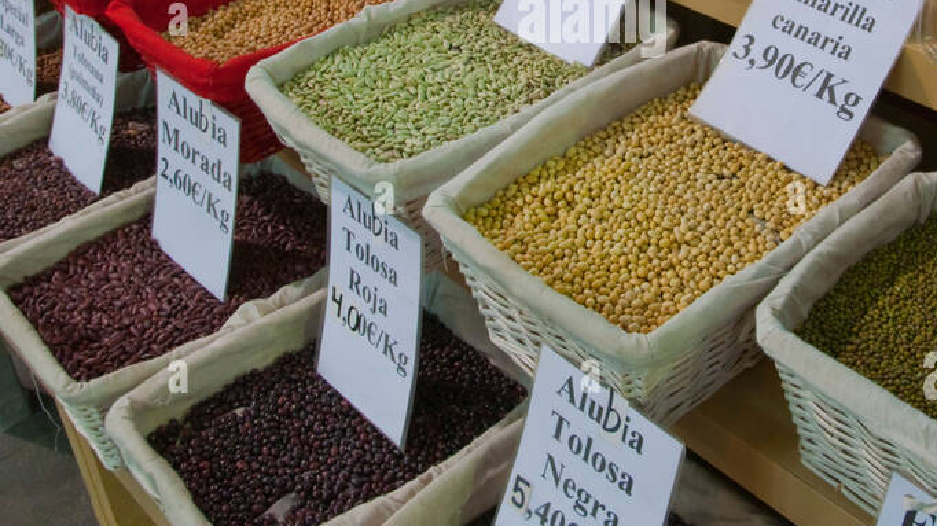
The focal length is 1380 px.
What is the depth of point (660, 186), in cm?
109.4
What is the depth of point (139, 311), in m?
1.375
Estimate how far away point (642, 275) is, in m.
1.002
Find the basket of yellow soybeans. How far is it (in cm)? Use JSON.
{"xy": [642, 231], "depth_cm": 104.4}
